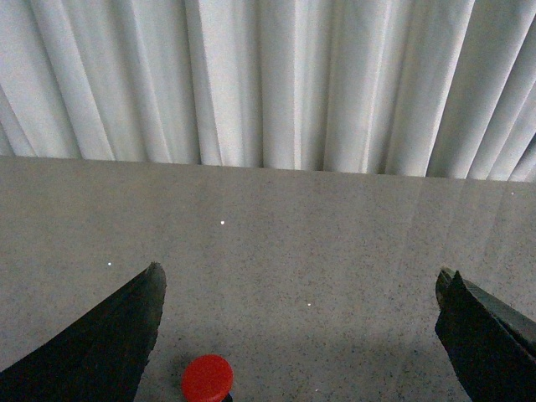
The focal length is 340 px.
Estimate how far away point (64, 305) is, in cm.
39.7
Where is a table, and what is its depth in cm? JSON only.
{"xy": [335, 252], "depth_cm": 47.7}
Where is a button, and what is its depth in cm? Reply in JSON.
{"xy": [208, 379], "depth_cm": 24.0}
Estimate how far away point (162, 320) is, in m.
0.38
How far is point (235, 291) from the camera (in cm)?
41.4
